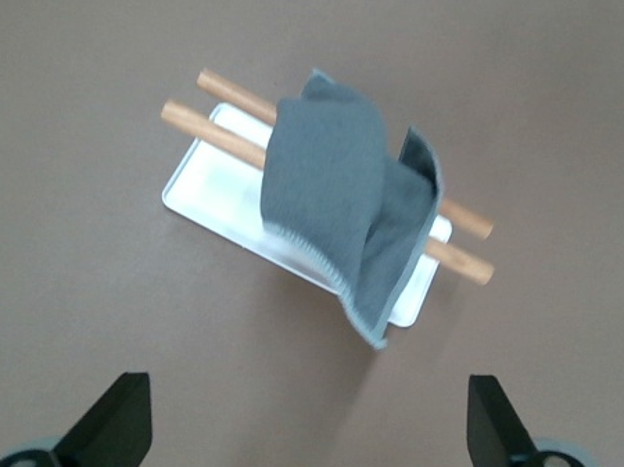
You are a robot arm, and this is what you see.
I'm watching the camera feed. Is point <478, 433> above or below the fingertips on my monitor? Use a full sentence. In the picture, point <478, 433> is below the fingertips.
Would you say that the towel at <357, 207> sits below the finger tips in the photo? No.
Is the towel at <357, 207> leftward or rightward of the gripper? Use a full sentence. To line up with the towel at <357, 207>, the gripper must shift right.
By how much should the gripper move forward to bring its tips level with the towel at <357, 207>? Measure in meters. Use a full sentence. Counting only the direction the gripper points, the towel at <357, 207> is ahead of the jaw tips by 0.170 meters.
